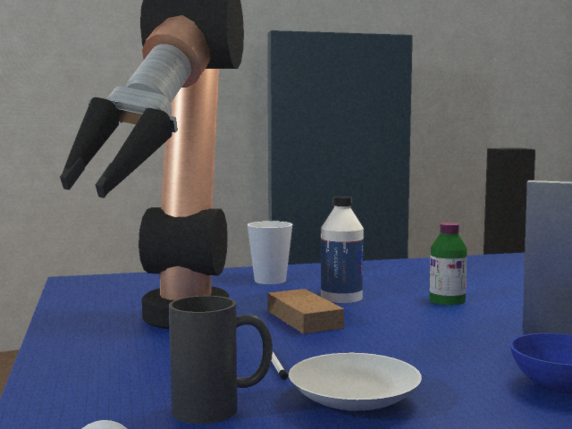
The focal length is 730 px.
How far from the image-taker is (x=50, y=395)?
779 mm

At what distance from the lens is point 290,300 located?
1050 mm

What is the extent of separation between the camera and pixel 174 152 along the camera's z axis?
1.038 m

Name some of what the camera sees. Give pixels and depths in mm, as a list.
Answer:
- mug (209, 357): 697 mm
- bowl (355, 380): 802 mm
- bottle (341, 254): 1137 mm

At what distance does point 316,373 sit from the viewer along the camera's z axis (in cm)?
80.1

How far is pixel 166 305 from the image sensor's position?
1009 mm

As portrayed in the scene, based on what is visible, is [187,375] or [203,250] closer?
[187,375]

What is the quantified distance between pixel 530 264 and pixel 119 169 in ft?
1.775

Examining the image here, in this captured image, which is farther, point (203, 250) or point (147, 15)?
point (203, 250)

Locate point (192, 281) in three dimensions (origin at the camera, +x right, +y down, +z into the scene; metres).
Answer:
(-0.130, 0.093, 1.029)

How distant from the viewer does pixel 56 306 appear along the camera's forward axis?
1.138 metres

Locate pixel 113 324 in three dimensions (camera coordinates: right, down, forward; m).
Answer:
(-0.241, 0.154, 1.036)

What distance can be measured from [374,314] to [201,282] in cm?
25.9

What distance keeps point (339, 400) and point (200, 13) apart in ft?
1.510

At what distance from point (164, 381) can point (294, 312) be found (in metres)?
0.246

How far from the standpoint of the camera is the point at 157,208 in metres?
1.051

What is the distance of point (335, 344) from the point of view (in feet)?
3.090

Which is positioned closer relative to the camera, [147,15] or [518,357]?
[518,357]
